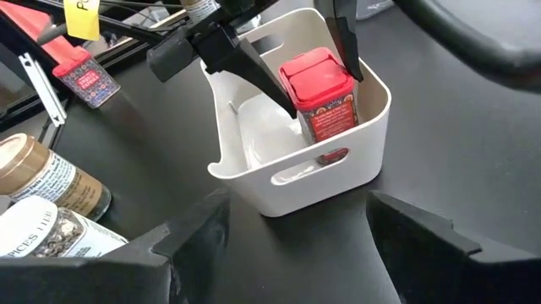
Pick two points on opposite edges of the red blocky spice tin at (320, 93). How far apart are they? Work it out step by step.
Physical span: about 4.6 cm
Opposite edges: (294, 104), (354, 79)
Span in pixels = sqrt((354 - 294)^2 + (104 - 79)^2) = 65 px
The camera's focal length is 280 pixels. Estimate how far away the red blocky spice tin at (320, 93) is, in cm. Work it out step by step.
Depth = focal length * physical span / span in pixels = 280 * 4.6 / 65 = 19.8 cm
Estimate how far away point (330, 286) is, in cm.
20.0
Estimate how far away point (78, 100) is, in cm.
55.6
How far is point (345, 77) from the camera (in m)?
0.201
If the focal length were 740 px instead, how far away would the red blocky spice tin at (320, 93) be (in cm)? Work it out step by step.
Depth = focal length * physical span / span in pixels = 740 * 4.6 / 65 = 52.4 cm
